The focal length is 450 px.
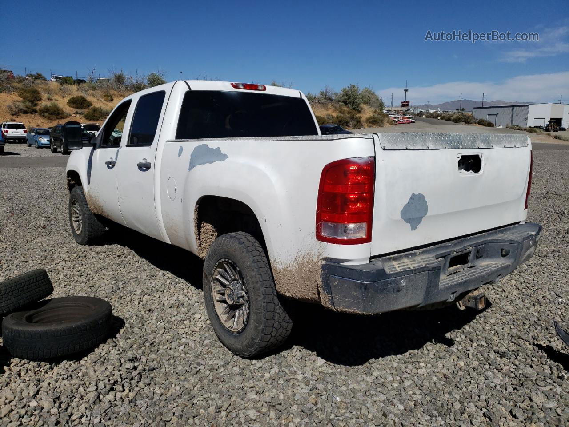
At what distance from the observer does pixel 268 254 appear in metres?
2.90

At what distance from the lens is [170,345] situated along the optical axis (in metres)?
3.46

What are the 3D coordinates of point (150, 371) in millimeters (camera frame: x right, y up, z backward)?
(-919, -1084, -3090)

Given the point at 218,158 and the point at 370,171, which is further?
the point at 218,158

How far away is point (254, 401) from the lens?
9.14 ft

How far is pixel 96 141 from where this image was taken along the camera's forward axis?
5.30 m

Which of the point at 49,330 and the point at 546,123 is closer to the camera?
the point at 49,330

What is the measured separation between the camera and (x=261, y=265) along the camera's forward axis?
116 inches

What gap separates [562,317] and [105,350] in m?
3.80

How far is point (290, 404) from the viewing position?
2.76m

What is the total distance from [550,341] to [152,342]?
309cm

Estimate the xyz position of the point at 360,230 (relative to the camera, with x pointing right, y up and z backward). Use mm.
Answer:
(415, -94, -2461)

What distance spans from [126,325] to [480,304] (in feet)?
9.13

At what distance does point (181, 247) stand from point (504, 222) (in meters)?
2.60

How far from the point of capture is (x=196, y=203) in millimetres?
3438

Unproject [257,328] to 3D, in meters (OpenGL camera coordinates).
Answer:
(-0.18, -0.76, -2.97)

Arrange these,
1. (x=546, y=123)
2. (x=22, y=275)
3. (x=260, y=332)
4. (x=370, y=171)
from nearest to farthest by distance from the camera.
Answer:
1. (x=370, y=171)
2. (x=260, y=332)
3. (x=22, y=275)
4. (x=546, y=123)

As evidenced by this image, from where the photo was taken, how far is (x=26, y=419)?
100 inches

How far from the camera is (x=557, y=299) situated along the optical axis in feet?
14.1

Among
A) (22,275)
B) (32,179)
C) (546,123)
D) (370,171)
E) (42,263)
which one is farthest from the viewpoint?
(546,123)

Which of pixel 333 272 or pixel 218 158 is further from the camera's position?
pixel 218 158

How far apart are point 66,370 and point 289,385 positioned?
5.00 ft

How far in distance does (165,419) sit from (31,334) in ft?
3.72
